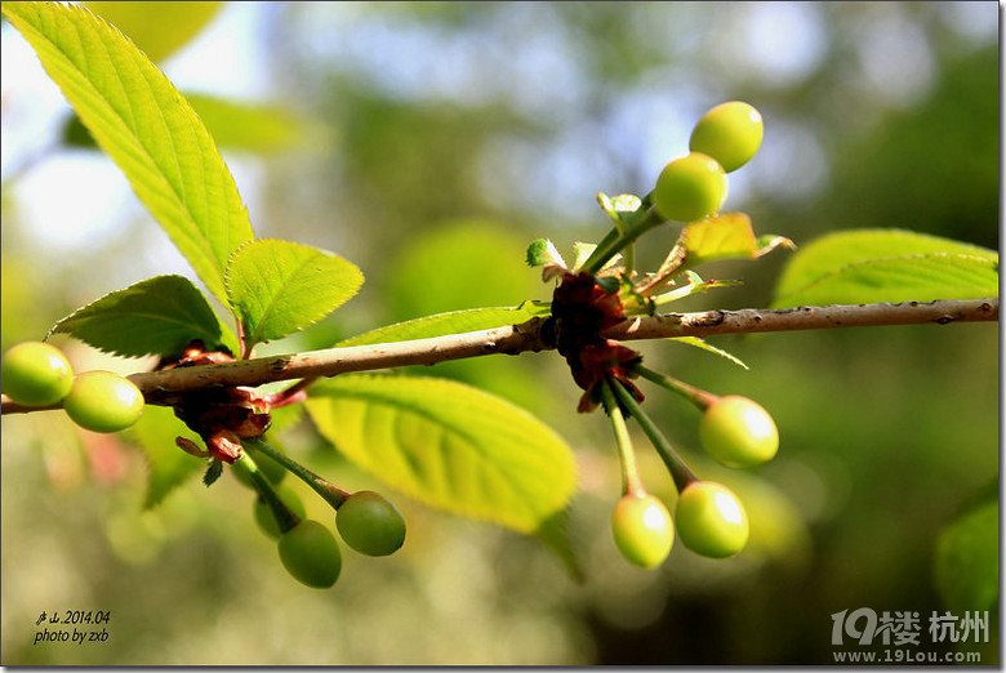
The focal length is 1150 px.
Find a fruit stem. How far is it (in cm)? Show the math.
Location: (657, 440)
Edge pixels: (613, 382), (688, 484)
Size in the image = √((688 - 613)² + (484 - 382)²) = 127 px
Actual size ≈ 1.6 cm
Distance = focal length × actual size / size in the image = 1150 × 1.6 / 127 = 14.5 cm
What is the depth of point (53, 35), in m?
0.151
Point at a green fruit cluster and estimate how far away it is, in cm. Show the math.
Location: (708, 163)
Edge pixels: (666, 218), (751, 106)
Size in the image = √((751 - 666)² + (218 - 106)²) = 141 px
Actual size ≈ 1.6 cm
Distance = focal length × actual size / size in the image = 1150 × 1.6 / 141 = 13.0 cm
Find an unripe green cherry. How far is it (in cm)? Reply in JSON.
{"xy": [103, 401], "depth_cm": 13.7}
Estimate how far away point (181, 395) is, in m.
0.157
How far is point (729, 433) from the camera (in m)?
0.135
